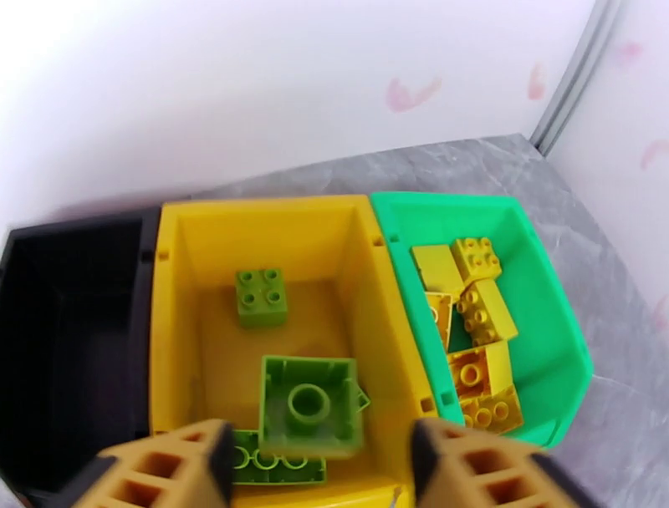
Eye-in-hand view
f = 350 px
depth order the spot at column 595, row 139 vs the black container near column 66, row 335 - farther	the spot at column 595, row 139
closer to viewer the green container near column 551, row 335 vs the spot at column 178, row 434	the spot at column 178, row 434
camera-to-spot at column 196, row 273 distance	22.3 centimetres
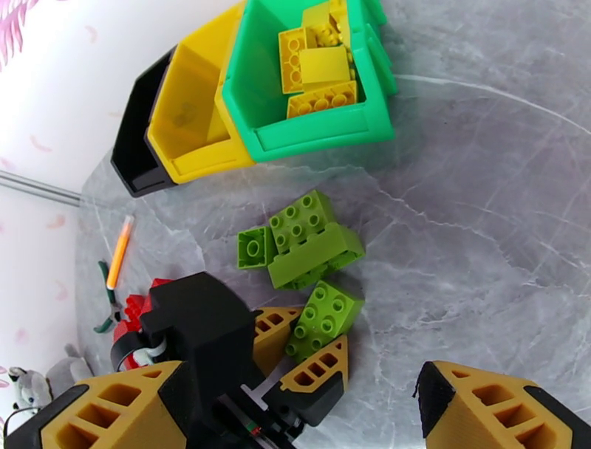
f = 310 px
depth order the green bin near column 318, row 140 vs the spot at column 561, row 239 - farther	the green bin near column 318, row 140
closer to viewer the spot at column 247, row 252 vs the spot at column 454, row 218	the spot at column 454, row 218
camera-to-spot at column 527, row 223 distance	16.0 centimetres
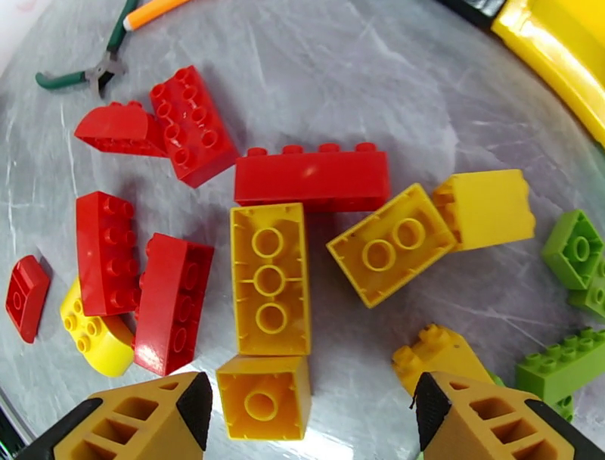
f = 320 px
depth order the small yellow brick near column 265, row 397 vs the spot at column 532, row 188 - farther	the spot at column 532, row 188
closer to viewer the spot at column 330, row 11 vs the spot at column 362, row 362	the spot at column 362, row 362
camera-to-spot at column 251, row 355 distance	13.0 centimetres
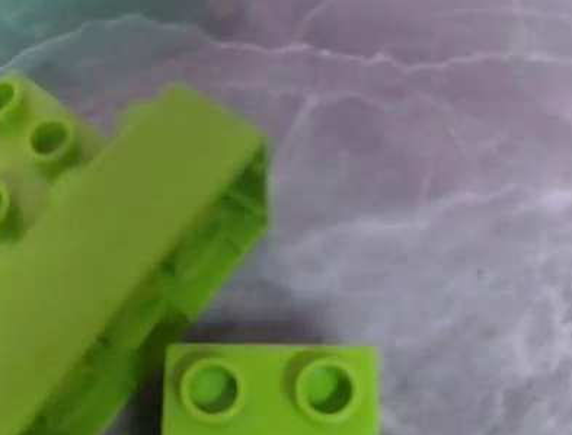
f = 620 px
depth order the spot at column 262, row 12 vs the spot at column 19, row 197 - farther	the spot at column 262, row 12
closer to viewer the light-green bricks near column 74, row 268 vs the spot at column 416, row 50	the light-green bricks near column 74, row 268
camera-to-spot at column 565, row 376 distance	10.6 centimetres
